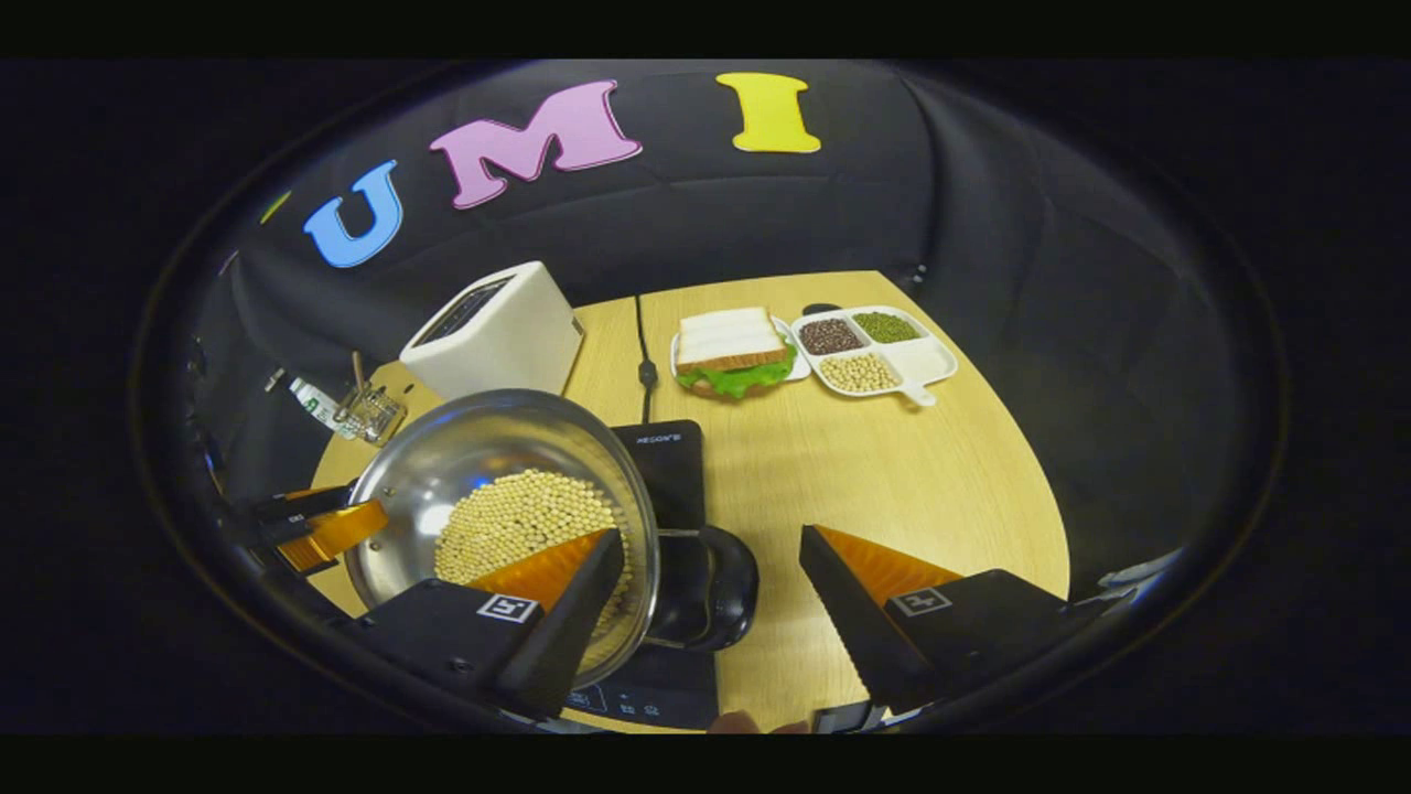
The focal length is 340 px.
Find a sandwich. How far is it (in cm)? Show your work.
Position in the image: (736, 354)
Edge pixels: (676, 360), (793, 347)
Size in pixels = sqrt((793 - 676)^2 + (360 - 347)^2) = 118 px
True size ≈ 10.6 cm
Distance = focal length * true size / size in pixels = 340 * 10.6 / 118 = 30.5 cm
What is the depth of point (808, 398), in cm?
29.2
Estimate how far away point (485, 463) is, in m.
0.21
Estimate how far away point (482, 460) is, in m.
0.21
